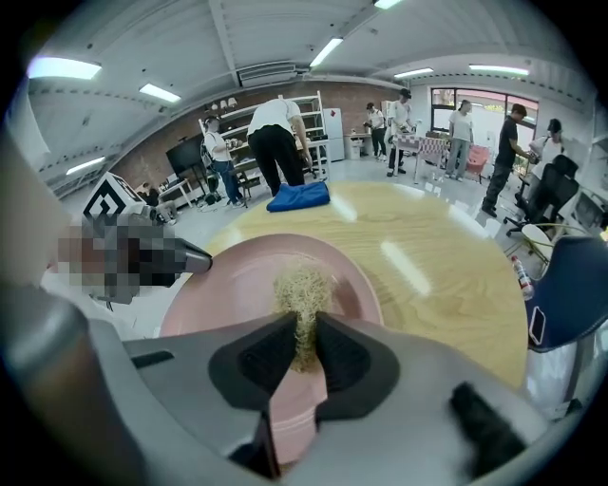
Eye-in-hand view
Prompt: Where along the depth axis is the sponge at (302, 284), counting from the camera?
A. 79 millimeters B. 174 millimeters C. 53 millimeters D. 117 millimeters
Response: D

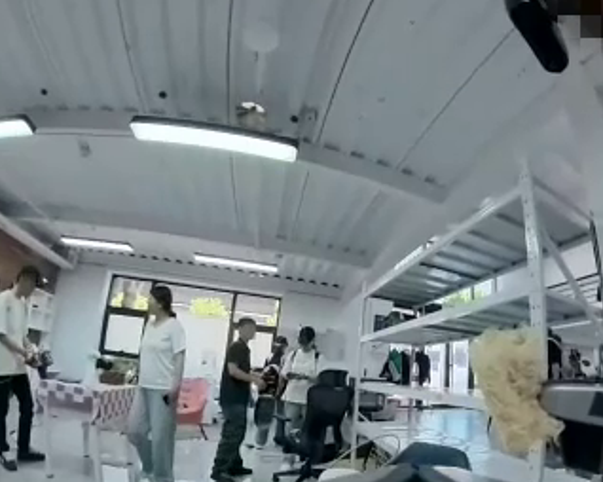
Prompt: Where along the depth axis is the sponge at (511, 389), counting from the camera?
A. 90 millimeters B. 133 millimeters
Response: B

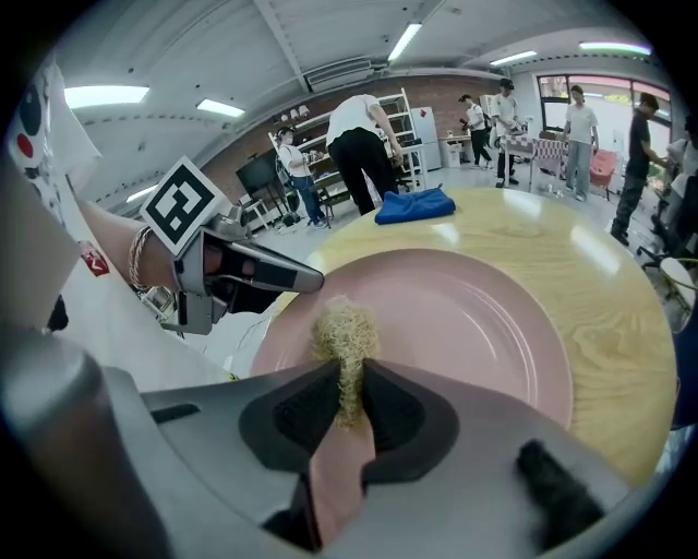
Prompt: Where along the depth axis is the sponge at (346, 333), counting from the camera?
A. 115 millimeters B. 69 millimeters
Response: A

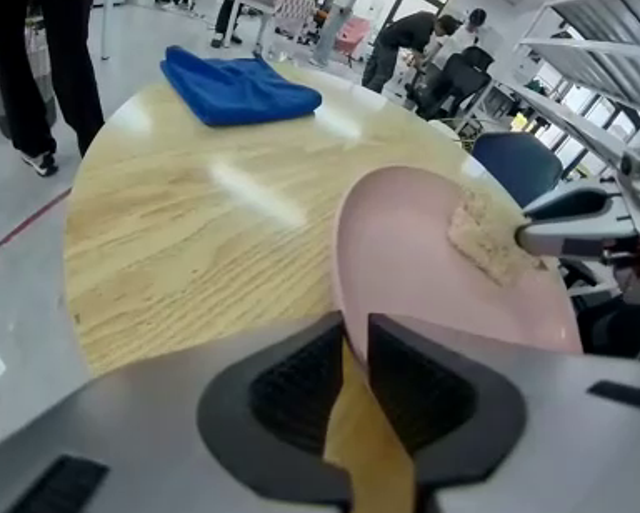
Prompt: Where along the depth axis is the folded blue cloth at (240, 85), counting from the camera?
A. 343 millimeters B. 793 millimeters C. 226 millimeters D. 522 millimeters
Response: C

